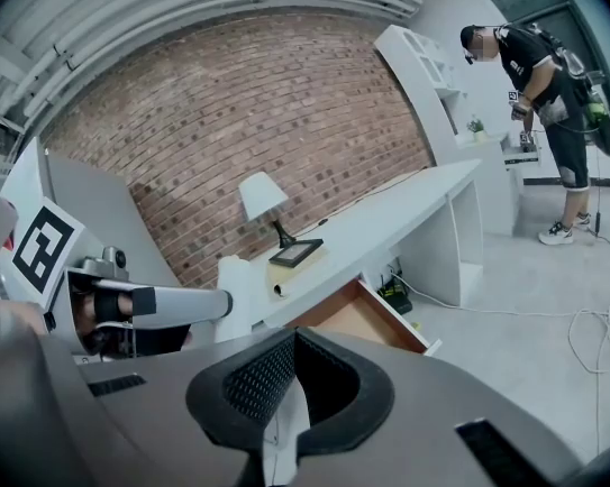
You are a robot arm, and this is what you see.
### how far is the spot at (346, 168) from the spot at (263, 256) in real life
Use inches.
roughly 29.3 in

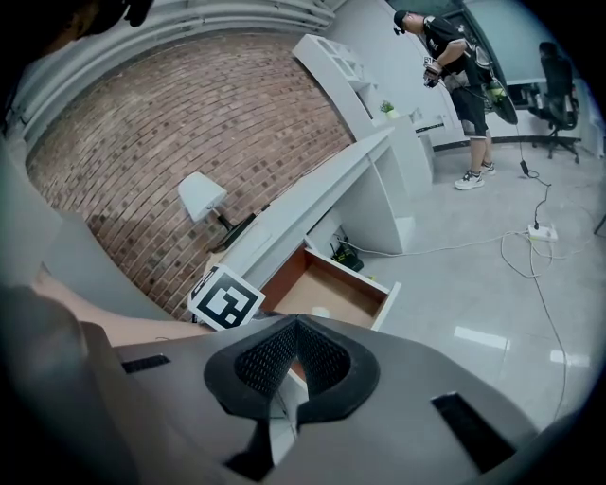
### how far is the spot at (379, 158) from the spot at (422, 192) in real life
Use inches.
roughly 30.0 in

